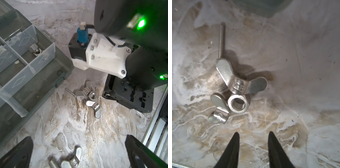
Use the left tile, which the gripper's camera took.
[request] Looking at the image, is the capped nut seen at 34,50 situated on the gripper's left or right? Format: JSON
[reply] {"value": "left"}
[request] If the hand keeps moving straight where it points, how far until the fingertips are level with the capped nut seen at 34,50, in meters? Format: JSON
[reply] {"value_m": 0.215}
